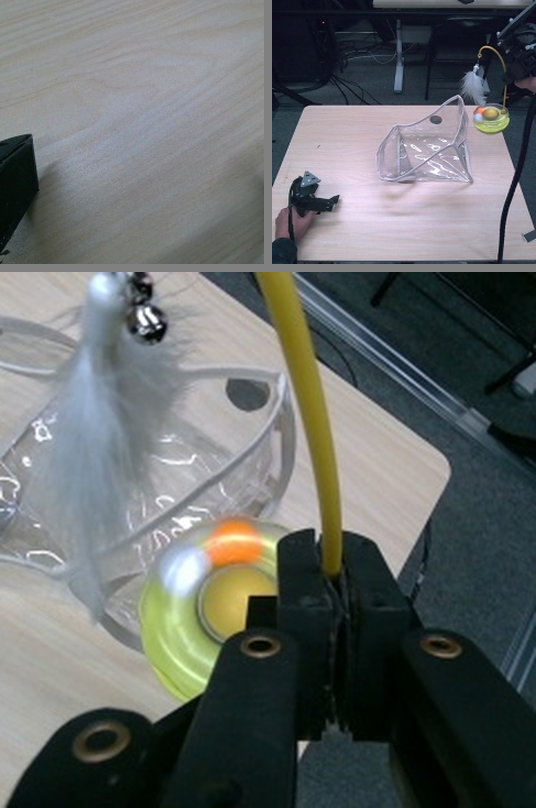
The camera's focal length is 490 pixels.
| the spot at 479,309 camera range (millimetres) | 1410 |
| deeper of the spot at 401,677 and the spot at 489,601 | spot at 489,601 |
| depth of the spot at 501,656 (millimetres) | 1215 |
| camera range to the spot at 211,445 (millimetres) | 506 |
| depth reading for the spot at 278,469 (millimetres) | 514 |
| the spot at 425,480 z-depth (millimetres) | 559 |
